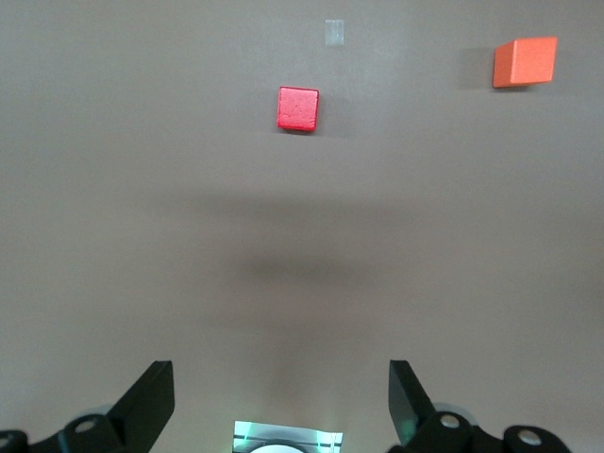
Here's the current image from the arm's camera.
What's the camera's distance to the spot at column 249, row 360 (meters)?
The range from the camera to the spot at column 249, row 360 is 0.611m.
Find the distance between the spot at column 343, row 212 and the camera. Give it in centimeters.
Relative to the camera, the spot at column 343, row 212 sits at a depth of 53.7cm.
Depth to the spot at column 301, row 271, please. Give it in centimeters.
The spot at column 301, row 271 has a depth from the camera of 56.5cm.
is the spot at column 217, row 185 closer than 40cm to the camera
No
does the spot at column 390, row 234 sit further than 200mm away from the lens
Yes
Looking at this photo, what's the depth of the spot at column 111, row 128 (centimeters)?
The spot at column 111, row 128 appears at a camera distance of 51.1cm.
